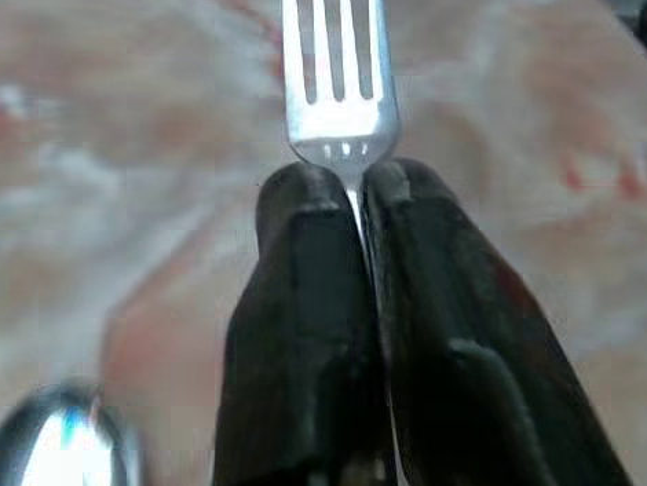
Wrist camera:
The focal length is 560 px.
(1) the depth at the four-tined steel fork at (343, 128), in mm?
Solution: About 114 mm.
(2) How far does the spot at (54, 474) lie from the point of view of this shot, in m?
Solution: About 0.122 m.
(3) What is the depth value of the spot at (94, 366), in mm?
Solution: About 162 mm.
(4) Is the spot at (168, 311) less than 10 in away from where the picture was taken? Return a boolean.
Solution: True
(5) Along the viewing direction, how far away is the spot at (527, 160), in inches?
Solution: About 9.0 in.
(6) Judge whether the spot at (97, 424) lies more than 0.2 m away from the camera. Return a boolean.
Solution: False
